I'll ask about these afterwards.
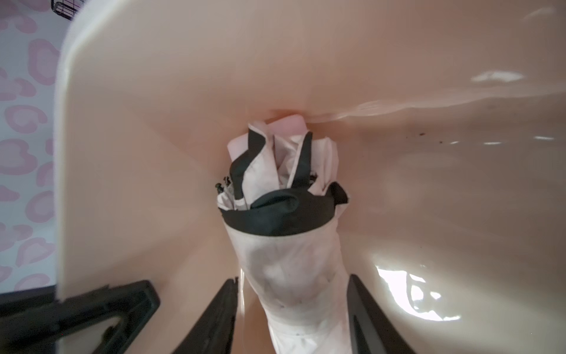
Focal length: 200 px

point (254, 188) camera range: 104 mm.
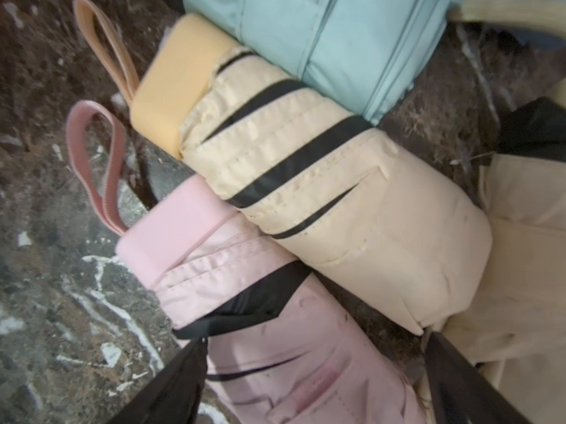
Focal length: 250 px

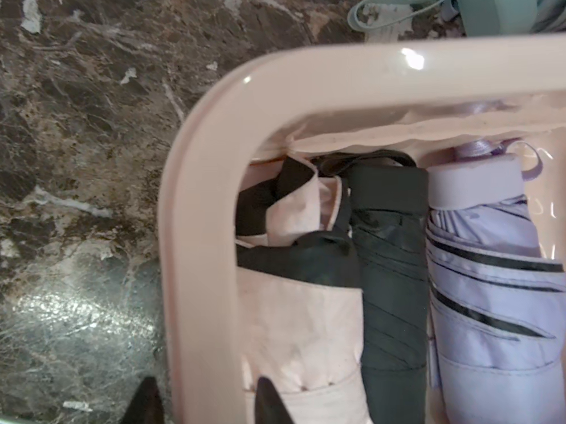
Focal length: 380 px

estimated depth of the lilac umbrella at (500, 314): 198 mm.
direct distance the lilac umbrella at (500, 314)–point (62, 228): 213 mm.
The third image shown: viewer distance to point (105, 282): 197 mm.
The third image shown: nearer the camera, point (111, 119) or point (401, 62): Point (401, 62).
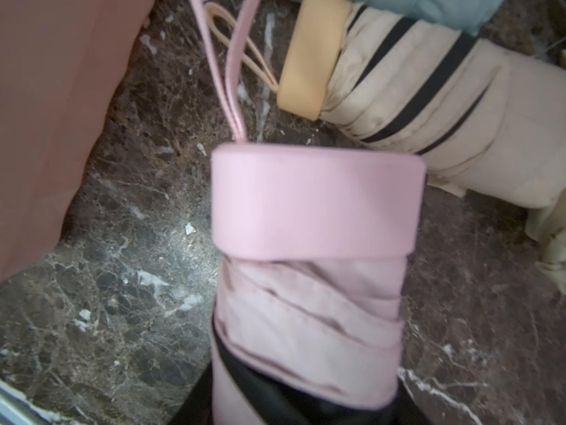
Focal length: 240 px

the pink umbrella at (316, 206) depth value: 52 mm.
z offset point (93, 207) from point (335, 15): 37 mm.
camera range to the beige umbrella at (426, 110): 107 mm.
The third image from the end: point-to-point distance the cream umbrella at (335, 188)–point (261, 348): 67 mm.
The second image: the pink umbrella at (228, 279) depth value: 105 mm.
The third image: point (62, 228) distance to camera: 186 mm.
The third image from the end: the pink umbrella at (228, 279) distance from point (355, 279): 52 mm.
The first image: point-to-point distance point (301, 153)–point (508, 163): 123 mm.
